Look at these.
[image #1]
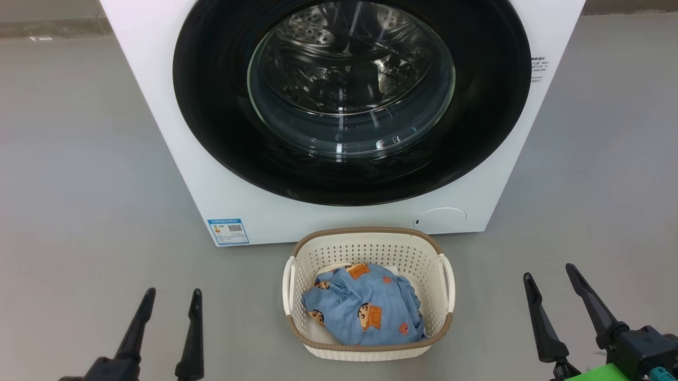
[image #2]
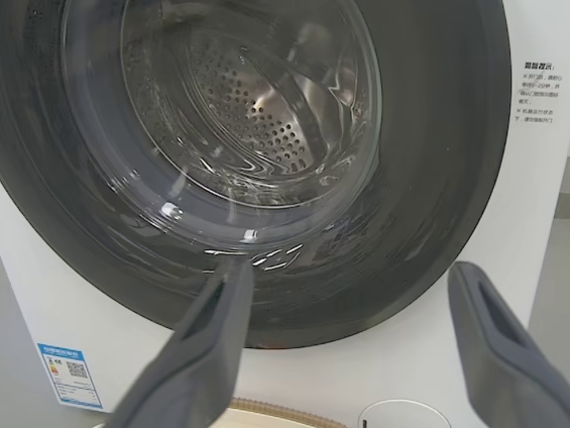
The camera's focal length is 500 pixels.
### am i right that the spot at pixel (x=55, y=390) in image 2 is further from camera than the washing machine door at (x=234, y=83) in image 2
Yes.

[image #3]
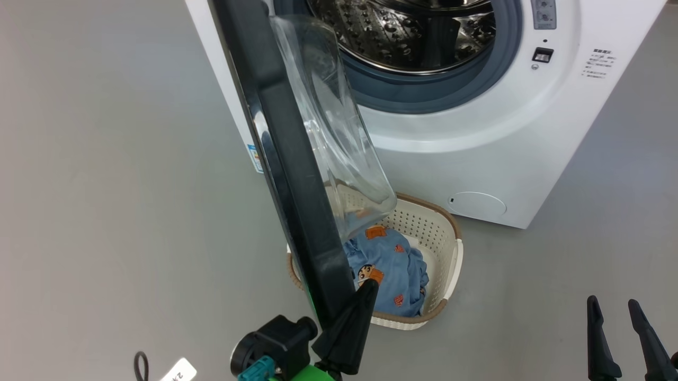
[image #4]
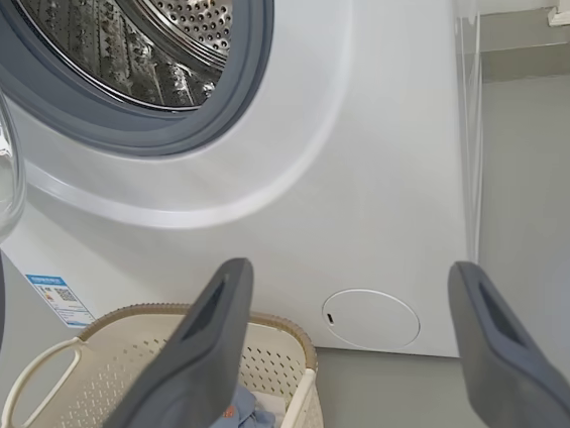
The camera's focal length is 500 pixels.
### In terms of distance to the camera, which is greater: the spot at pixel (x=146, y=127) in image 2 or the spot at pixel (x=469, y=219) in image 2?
My answer is the spot at pixel (x=146, y=127) in image 2.

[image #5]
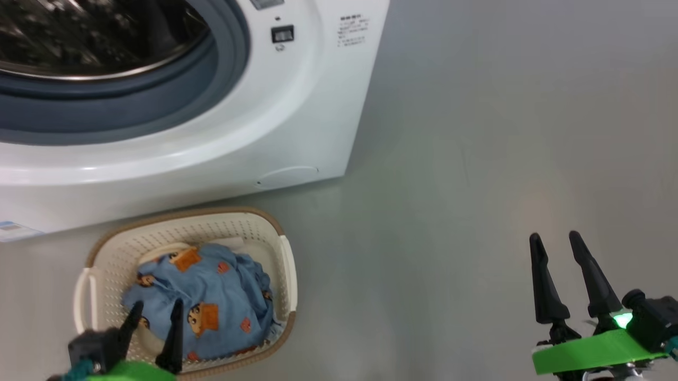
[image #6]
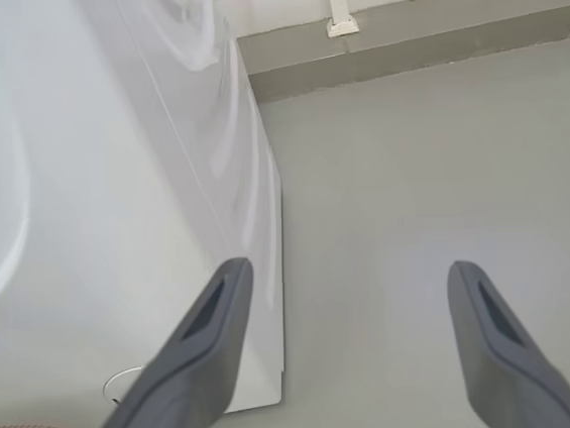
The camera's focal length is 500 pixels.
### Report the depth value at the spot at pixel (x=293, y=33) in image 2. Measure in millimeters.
It's roughly 416mm from the lens.

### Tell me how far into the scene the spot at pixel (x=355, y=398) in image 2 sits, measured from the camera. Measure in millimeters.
The depth is 546mm.

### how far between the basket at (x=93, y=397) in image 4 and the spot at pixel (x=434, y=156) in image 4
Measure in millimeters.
It's about 430mm.

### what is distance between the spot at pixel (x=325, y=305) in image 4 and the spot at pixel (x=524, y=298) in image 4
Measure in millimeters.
247mm

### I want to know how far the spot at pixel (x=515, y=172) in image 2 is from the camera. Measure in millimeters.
The camera is 382mm from the spot at pixel (x=515, y=172) in image 2.

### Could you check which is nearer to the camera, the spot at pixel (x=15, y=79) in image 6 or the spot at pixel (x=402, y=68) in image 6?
The nearer one is the spot at pixel (x=15, y=79) in image 6.

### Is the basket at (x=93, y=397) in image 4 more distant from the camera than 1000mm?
No.

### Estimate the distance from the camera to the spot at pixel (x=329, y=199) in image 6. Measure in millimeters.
Looks like 775mm.

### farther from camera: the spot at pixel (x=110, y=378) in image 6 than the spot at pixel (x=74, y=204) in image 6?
Yes.

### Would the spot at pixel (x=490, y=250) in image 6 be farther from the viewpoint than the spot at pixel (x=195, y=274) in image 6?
Yes.

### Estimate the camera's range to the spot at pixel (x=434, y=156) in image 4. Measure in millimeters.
Depth: 367mm.

